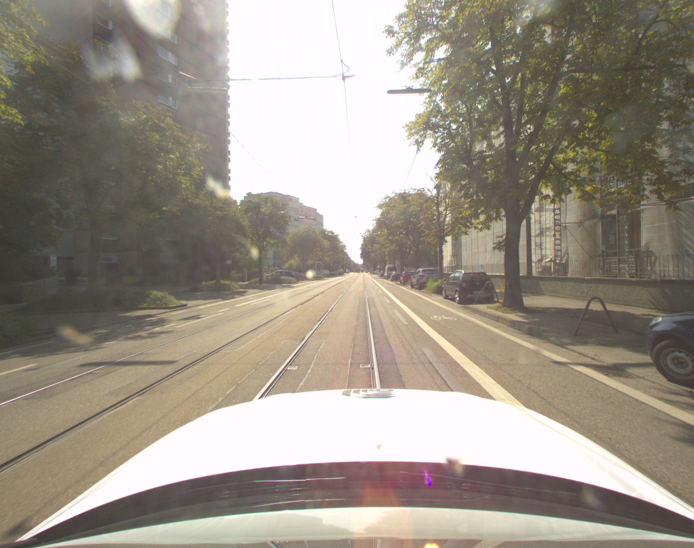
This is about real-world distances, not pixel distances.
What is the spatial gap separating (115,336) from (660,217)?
910 inches

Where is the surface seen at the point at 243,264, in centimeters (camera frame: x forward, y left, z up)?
(4493, 1423, 131)

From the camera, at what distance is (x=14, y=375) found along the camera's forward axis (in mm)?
5274

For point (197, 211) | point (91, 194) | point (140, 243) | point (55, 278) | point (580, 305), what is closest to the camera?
point (580, 305)

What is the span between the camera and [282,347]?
646 centimetres

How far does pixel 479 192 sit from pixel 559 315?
5.15 meters

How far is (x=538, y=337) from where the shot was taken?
7.28m

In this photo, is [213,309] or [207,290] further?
[207,290]

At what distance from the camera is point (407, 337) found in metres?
7.00

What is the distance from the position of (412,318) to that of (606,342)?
4.88 meters

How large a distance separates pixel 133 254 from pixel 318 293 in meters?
27.5

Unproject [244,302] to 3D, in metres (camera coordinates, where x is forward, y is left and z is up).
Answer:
(16.44, 5.12, -1.42)

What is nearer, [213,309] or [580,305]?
[580,305]

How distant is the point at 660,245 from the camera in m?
13.7

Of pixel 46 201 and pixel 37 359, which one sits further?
pixel 46 201

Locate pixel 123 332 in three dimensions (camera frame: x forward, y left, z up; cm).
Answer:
(879, 587, -154)

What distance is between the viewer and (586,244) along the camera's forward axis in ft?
66.0

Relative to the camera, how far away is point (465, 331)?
308 inches

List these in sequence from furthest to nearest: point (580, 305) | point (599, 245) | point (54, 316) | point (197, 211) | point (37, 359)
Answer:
1. point (197, 211)
2. point (599, 245)
3. point (54, 316)
4. point (580, 305)
5. point (37, 359)

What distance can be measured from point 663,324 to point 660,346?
1.08ft

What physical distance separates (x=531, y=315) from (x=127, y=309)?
1549 centimetres

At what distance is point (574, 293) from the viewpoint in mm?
13157

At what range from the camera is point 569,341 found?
649cm
